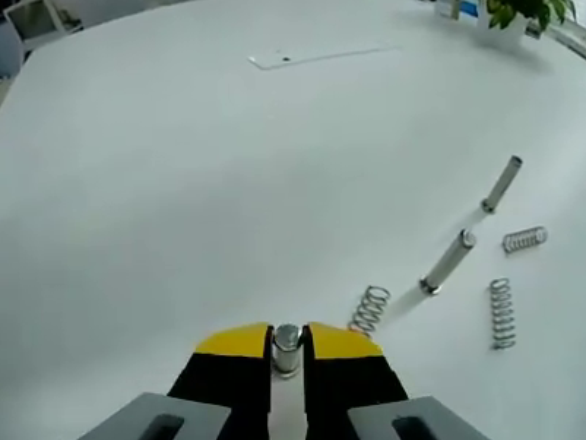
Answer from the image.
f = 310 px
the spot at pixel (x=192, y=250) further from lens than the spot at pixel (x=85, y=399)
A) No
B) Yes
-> B)
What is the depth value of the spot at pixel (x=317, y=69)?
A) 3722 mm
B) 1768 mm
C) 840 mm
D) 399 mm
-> D)
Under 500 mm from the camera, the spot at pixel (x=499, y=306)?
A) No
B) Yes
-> B)
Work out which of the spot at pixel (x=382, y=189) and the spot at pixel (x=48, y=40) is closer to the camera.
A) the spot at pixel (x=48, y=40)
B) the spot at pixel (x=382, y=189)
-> B)
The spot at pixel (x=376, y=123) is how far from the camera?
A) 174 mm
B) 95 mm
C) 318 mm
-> C)
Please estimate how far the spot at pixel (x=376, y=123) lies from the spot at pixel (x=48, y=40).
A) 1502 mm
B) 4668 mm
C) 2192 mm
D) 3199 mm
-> C)
